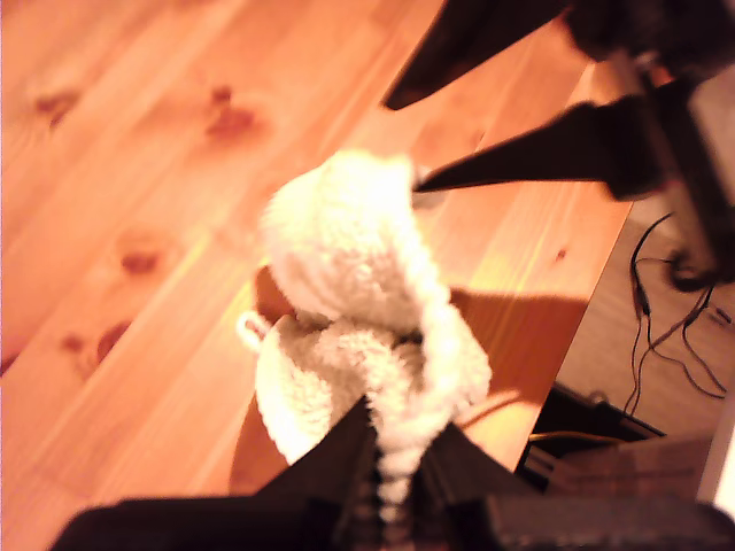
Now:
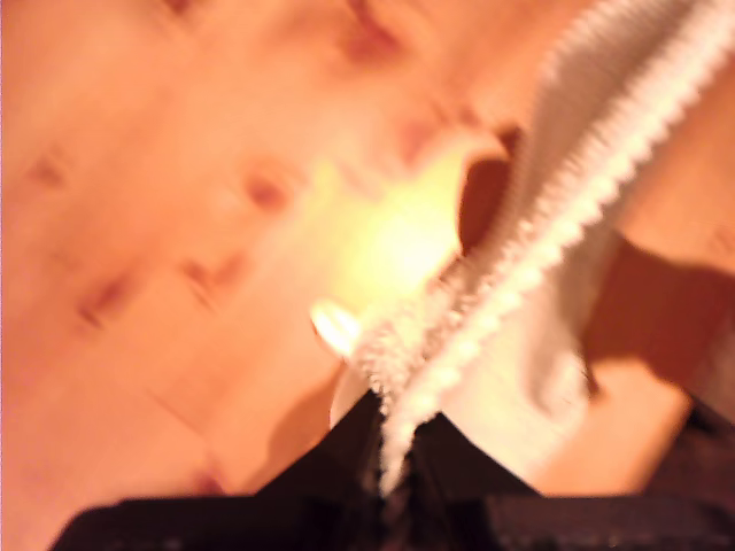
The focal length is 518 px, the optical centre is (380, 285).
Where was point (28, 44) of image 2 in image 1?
out of view
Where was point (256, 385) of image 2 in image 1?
[138, 446]
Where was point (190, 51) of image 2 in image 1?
[63, 145]
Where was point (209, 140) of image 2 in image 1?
[84, 221]
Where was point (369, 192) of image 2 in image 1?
[239, 252]
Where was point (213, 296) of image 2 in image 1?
[91, 365]
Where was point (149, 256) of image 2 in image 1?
[27, 334]
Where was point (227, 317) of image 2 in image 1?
[107, 384]
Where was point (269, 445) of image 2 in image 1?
hidden
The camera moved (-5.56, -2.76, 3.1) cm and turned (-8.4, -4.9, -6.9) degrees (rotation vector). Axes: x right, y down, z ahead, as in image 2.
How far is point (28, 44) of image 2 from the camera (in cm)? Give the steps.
Match in image 1: out of view, so can't triangulate
Depth by eye ≈ 34.9 cm
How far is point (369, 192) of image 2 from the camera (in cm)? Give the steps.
Match in image 1: (239, 252)
Lens distortion: small
Without the rotation = (239, 252) rotated by (8.4, 4.9, 6.9) degrees = (293, 162)
Parallax in x = 293 - 369 = -76 px
Pixels from centre = 293 - 380 = -87 px
Depth = (focal length · move right - pixels from centre · move ahead) / parallax = (518 · (-5.56) - (-87) · 3.1) / (-76) = (-2880.08 - (-269.7)) / (-76) = -2610.38 / (-76) = 34.3 cm
